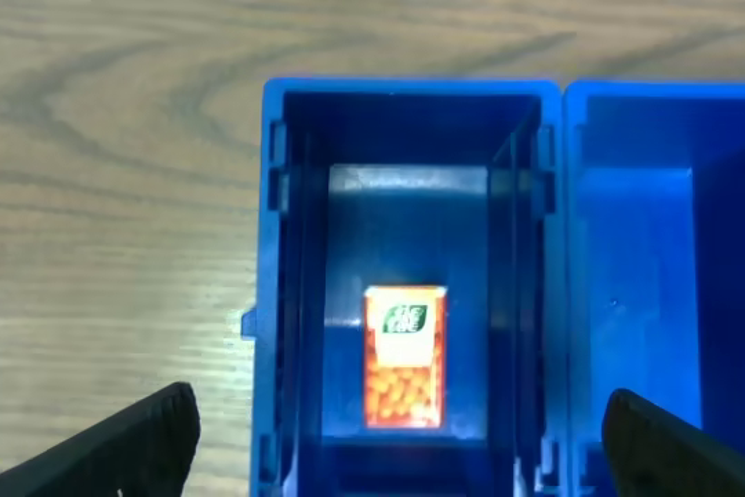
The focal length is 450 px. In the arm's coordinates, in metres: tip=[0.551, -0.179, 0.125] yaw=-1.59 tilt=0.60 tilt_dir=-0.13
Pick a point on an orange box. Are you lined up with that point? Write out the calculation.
Orange box: pixel (404, 309)
Going straight down, the gripper lands at: (387, 360)
Offset right in the picture ≈ 0.007 m
Offset up in the picture ≈ 0.022 m
Picture right, in the arm's axes = (cos(yaw), sin(yaw)) = (cos(-1.59), sin(-1.59)) = (-0.019, -1.000)
Picture up, in the arm's axes = (-sin(yaw), cos(yaw)) = (1.000, -0.019)
Move = offset right × picture right + offset up × picture up = 0.007 × (-0.019, -1.000) + 0.022 × (1.000, -0.019) = (0.022, -0.007) m
Goal = tip + move = (0.551, -0.179) + (0.022, -0.007) = (0.573, -0.186) m
Distance to move = √(0.022² + (-0.007)²) = 0.023 m
Lined up (within 0.02 m)? 0.023 ≥ 0.02, so no
